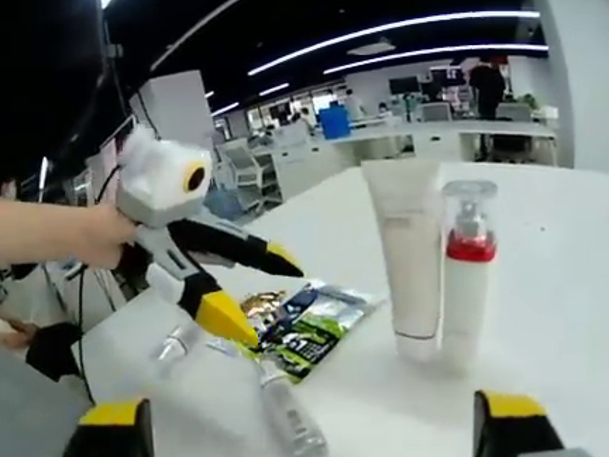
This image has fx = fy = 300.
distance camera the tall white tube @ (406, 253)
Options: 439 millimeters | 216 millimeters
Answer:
216 millimeters
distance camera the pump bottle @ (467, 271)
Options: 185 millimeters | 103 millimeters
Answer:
185 millimeters
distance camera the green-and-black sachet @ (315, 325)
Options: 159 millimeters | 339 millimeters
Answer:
339 millimeters
